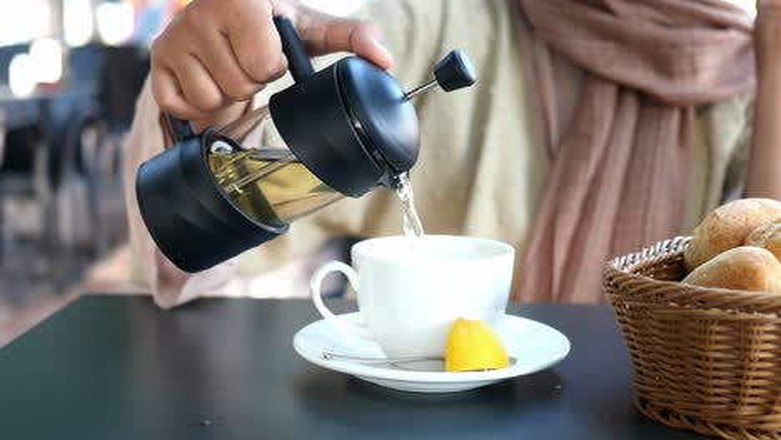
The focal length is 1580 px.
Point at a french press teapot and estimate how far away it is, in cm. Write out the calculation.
Pixel: (289, 174)
Edges: (149, 227), (466, 60)
Span in the image = √((466 - 149)² + (227 - 60)²) = 358 px
True span ≈ 20.7 cm
Distance from the camera = focal length × true span / span in the image = 1580 × 20.7 / 358 = 91.4 cm
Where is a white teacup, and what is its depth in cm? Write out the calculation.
Pixel: (421, 289)
Edges: (316, 305), (511, 275)
Span in the image = √((511 - 316)² + (305 - 275)²) = 197 px
True span ≈ 10.7 cm
Distance from the camera = focal length × true span / span in the image = 1580 × 10.7 / 197 = 85.8 cm
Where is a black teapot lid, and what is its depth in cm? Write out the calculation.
Pixel: (352, 115)
Edges: (271, 109), (471, 84)
Span in the image = √((471 - 271)² + (109 - 84)²) = 202 px
True span ≈ 10.7 cm
Distance from the camera = focal length × true span / span in the image = 1580 × 10.7 / 202 = 83.7 cm
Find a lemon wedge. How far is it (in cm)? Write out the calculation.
Pixel: (474, 347)
Edges: (448, 339), (508, 359)
Span in the image = √((508 - 448)² + (359 - 339)²) = 63 px
True span ≈ 3.4 cm
Distance from the camera = focal length × true span / span in the image = 1580 × 3.4 / 63 = 85.3 cm
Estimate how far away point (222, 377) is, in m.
0.885
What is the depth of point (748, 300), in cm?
74.4
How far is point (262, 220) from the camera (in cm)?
94.9
